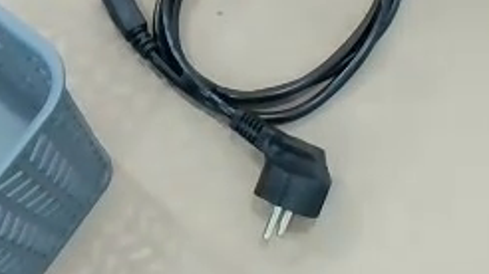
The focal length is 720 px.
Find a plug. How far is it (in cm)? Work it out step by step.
Position in the image: (293, 183)
Opposite edges: (258, 186), (328, 173)
Apparent span = √((328 - 258)² + (186 - 173)²) = 71 px
Actual span ≈ 3.6 cm
Distance from the camera = focal length · actual span / apparent span = 720 · 3.6 / 71 = 36.5 cm
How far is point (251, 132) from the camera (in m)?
0.382
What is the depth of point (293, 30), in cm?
42.4
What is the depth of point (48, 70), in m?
0.293
